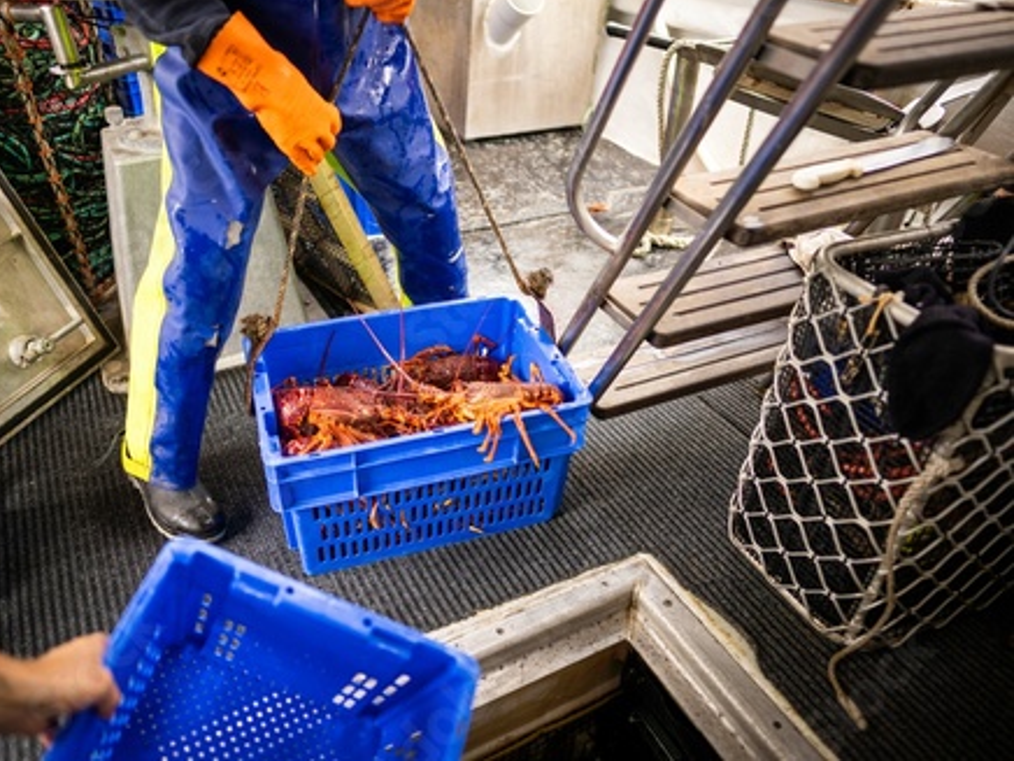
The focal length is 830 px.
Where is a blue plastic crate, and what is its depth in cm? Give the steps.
Location: (415, 464)
Edges: (266, 475), (589, 396)
Size in pixels = sqrt((589 - 266)^2 + (475 - 396)^2) = 333 px
Actual size ≈ 60.5 cm
Distance = focal length * actual size / size in pixels = 830 * 60.5 / 333 = 150.8 cm
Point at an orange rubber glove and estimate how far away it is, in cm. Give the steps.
Location: (273, 94)
Edges: (219, 31), (326, 152)
Size in pixels = sqrt((326 - 219)^2 + (152 - 31)^2) = 162 px
Actual size ≈ 23.5 cm
Distance = focal length * actual size / size in pixels = 830 * 23.5 / 162 = 120.4 cm
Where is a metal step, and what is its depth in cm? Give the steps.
Location: (691, 368)
Edges: (591, 406), (787, 333)
Size in pixels = sqrt((787 - 591)^2 + (406 - 333)^2) = 209 px
Actual size ≈ 40.7 cm
Distance = focal length * actual size / size in pixels = 830 * 40.7 / 209 = 161.6 cm
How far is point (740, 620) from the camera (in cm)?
145.9
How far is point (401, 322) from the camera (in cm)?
163.5
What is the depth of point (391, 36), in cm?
143.6
